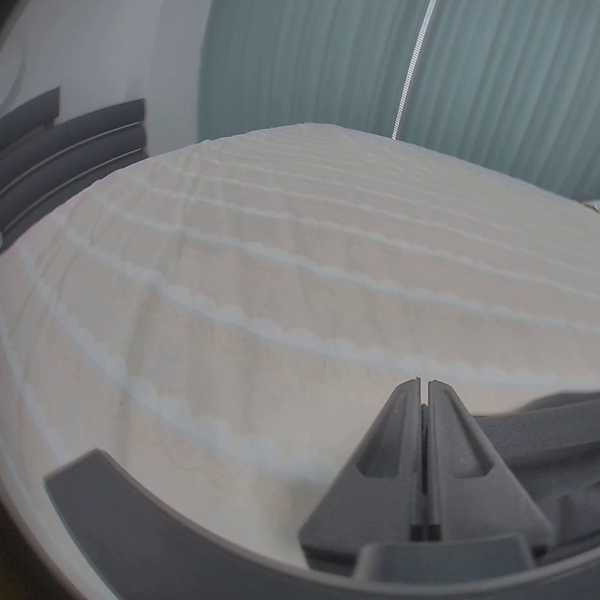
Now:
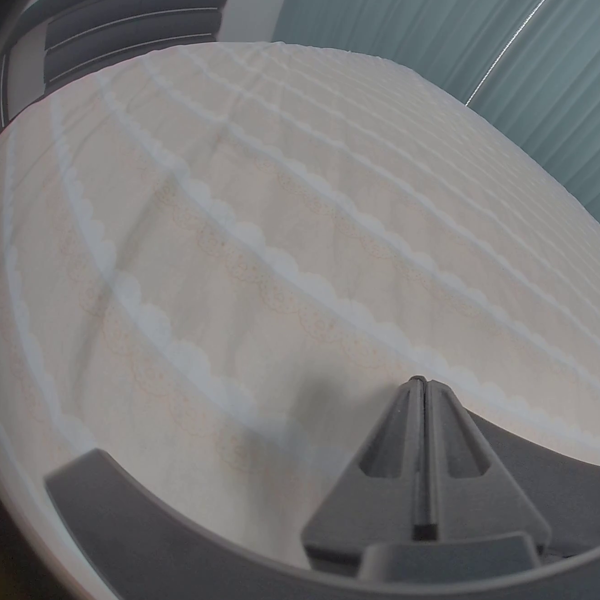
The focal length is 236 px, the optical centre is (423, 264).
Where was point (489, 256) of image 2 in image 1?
[450, 260]
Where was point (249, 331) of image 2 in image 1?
[255, 391]
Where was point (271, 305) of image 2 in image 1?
[268, 365]
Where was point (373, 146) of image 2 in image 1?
[315, 206]
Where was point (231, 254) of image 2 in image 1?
[222, 334]
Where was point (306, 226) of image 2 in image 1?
[278, 292]
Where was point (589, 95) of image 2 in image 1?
[497, 84]
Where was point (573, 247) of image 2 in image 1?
[531, 223]
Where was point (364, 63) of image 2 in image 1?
[287, 134]
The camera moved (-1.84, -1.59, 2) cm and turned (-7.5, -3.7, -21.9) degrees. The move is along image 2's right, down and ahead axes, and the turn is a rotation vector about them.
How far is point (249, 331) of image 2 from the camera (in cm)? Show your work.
In image 1: (255, 391)
Lens distortion: too large to triangulate
Depth by eye ≈ 10.4 cm
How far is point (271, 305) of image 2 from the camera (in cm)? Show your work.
In image 1: (268, 365)
Lens distortion: too large to triangulate
Depth by eye ≈ 11.8 cm
